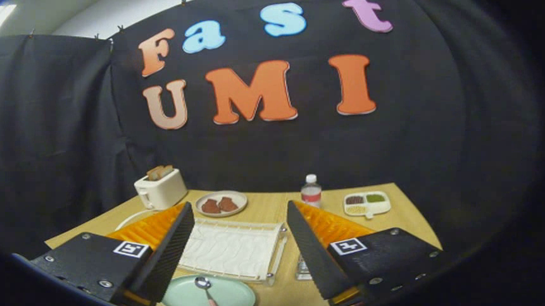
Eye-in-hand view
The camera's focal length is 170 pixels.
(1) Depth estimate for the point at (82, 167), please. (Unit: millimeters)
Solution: Maybe 568 mm.
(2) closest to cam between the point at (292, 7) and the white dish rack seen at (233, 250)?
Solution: The white dish rack seen at (233, 250).
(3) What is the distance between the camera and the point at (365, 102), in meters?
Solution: About 0.693 m.
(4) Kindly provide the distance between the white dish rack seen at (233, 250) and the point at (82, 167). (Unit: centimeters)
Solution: Estimated: 98.5 cm.
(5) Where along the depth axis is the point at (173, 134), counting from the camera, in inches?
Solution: 34.0 in.
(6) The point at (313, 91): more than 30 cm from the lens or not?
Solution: yes
